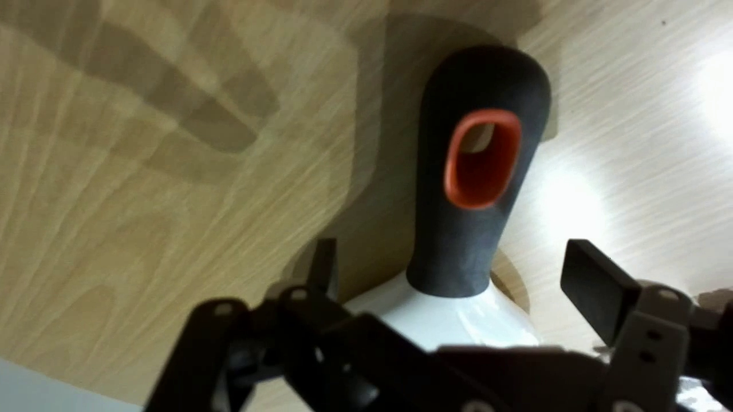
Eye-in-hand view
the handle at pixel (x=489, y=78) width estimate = 1.3 in
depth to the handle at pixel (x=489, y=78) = 4.4 in
